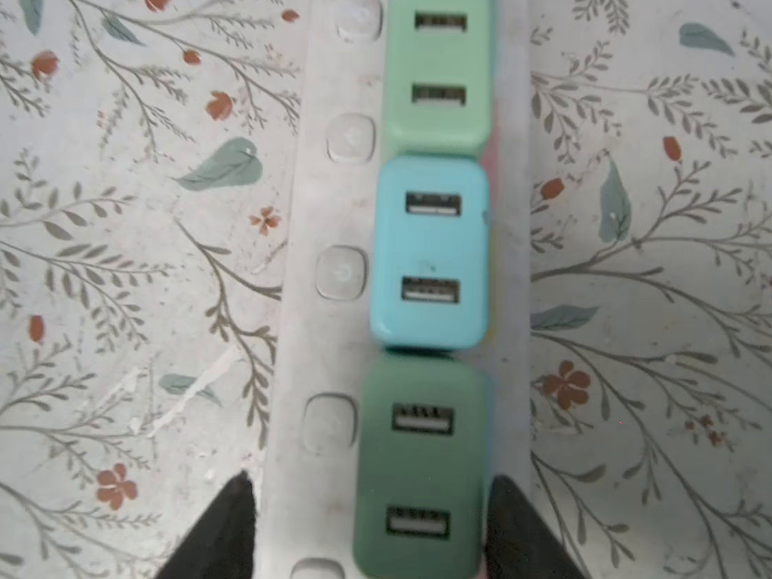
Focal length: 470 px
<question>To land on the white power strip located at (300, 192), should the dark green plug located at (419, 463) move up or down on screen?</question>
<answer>Up</answer>
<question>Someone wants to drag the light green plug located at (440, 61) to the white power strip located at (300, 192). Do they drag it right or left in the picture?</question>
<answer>Left</answer>
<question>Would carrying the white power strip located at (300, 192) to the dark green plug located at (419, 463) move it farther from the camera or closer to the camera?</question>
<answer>Closer</answer>
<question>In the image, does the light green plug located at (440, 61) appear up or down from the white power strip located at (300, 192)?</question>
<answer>Up</answer>
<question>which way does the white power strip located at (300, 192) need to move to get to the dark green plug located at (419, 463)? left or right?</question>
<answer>Right</answer>
